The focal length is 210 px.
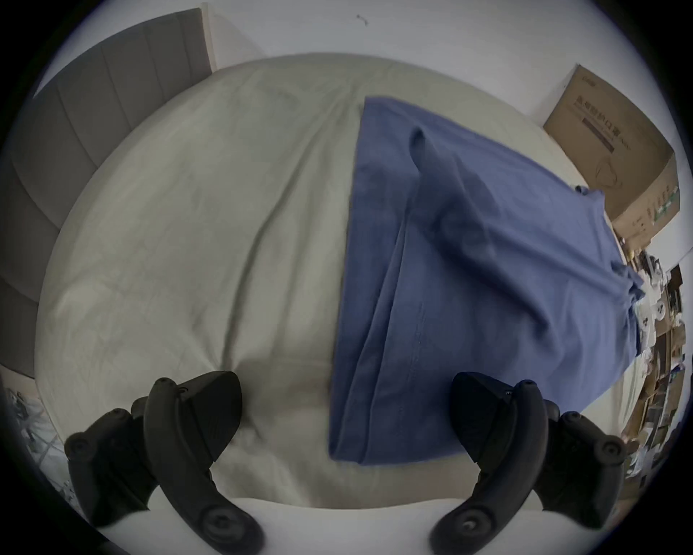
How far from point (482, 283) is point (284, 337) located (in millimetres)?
118

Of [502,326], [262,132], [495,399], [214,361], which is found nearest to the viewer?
[495,399]

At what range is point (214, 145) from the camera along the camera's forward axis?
146 millimetres

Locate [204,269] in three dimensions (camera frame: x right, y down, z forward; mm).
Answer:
(-81, -5, 98)

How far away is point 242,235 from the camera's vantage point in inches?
4.25

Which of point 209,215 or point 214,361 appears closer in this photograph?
point 214,361

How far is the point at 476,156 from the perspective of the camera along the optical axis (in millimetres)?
171

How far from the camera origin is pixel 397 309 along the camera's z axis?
9.9 cm

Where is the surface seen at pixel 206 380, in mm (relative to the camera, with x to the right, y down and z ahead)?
(-55, 40, 62)

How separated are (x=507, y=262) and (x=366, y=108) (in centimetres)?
22.1

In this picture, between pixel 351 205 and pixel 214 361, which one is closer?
pixel 214 361

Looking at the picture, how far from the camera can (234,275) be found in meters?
0.098

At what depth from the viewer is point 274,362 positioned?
0.083 m

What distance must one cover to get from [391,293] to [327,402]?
60mm

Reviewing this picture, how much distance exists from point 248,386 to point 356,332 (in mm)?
57

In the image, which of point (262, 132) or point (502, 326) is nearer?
point (502, 326)

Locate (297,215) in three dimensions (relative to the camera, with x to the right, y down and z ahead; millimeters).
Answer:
(-29, -37, 116)

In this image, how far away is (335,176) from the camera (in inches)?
5.18

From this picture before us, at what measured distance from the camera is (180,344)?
8.0 cm

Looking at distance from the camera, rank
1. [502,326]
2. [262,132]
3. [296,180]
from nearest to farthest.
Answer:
1. [502,326]
2. [296,180]
3. [262,132]

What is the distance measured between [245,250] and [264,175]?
0.210ft

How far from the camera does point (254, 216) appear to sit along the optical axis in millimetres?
114

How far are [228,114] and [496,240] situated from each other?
324 mm
